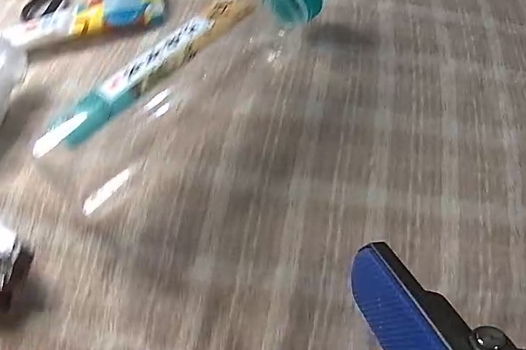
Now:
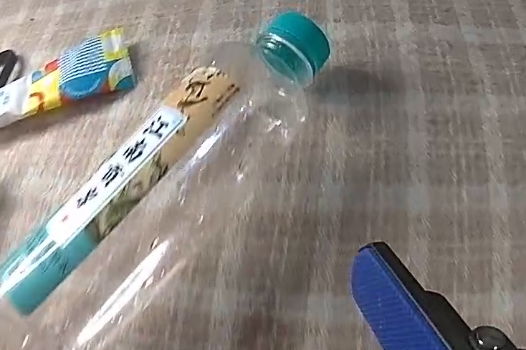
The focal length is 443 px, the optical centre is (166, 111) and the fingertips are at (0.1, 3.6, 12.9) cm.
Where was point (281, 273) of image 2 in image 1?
[271, 160]
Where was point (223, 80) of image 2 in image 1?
[241, 3]
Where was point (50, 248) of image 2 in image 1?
[97, 102]
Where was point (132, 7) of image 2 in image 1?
out of view
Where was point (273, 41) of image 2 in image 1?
out of view
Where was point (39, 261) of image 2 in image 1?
[87, 111]
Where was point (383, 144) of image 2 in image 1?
[358, 79]
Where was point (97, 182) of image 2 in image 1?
[141, 60]
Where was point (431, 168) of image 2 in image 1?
[395, 100]
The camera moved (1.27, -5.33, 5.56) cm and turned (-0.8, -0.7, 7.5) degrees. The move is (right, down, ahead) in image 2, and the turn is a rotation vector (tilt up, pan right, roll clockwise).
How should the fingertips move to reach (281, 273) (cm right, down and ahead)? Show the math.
Same point in image 1: (271, 160)
Lens distortion: too large to triangulate
Depth by eye ≈ 17.2 cm
Right of the camera ≈ 4.9 cm
Down from the camera ≈ 6.8 cm
From the fingertips = (right, down, depth) - fingertips = (4.9, 6.8, 17.2) - (0.1, 3.6, 12.9) = (4.8, 3.2, 4.3) cm
Would closing now pinch that exact spot? no
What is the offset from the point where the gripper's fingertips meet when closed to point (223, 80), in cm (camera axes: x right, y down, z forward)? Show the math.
Same point in image 1: (241, 3)
Lens distortion: small
With the camera's turn undone = (241, 3) rotated by (0.8, 0.7, -7.5) degrees = (232, -13)
Parallax in y = -13 - 80 = -93 px
Pixels from centre = -13 - 111 = -124 px
Depth = (focal length · move down - pixels from centre · move ahead) / parallax = (443 · (-5.33) - (-124) · 5.56) / (-93) = (-2361.19 - (-689.44)) / (-93) = -1671.75 / (-93) = 18.0 cm
Right of the camera = (x - centre x) · depth / focal length = (223 - 166) · 18.0 / 443 = 2.3 cm
Down from the camera = (y - centre y) · depth / focal length = (80 - 111) · 18.0 / 443 = -1.3 cm
From the fingertips = (right, down, depth) - fingertips = (2.3, -1.3, 18.0) - (0.1, 3.6, 12.9) = (2.2, -4.9, 5.1) cm
Would closing now pinch that exact spot? no
